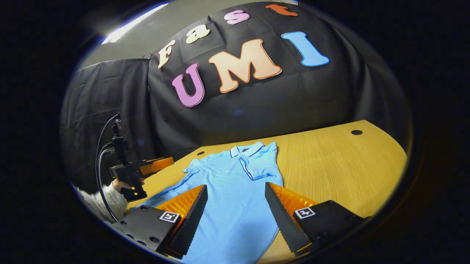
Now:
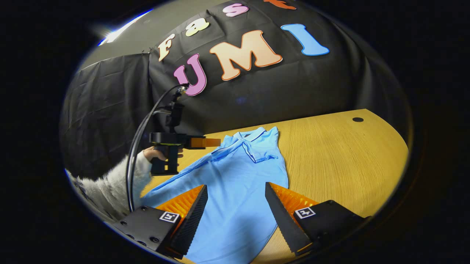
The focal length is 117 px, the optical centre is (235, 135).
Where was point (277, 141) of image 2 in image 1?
[275, 157]
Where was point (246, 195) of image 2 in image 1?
[244, 214]
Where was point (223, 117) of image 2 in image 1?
[220, 129]
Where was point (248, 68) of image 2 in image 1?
[246, 80]
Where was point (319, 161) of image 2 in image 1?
[317, 178]
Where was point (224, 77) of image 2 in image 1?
[222, 89]
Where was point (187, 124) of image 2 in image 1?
[184, 136]
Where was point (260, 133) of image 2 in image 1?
[259, 148]
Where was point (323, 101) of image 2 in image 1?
[321, 113]
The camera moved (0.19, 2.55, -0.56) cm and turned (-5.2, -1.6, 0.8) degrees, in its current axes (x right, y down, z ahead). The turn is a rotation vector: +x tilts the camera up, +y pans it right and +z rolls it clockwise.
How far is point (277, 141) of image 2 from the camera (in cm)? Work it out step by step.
Same point in image 1: (275, 157)
Lens distortion: small
Without the rotation = (275, 157) rotated by (5.2, 1.6, -0.8) degrees = (278, 146)
Disparity in y = 146 - 141 = 5 px, too small to triangulate
Depth ~ 38.5 cm
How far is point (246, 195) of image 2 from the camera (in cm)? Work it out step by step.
Same point in image 1: (244, 214)
Lens distortion: too large to triangulate
Depth ~ 21.7 cm
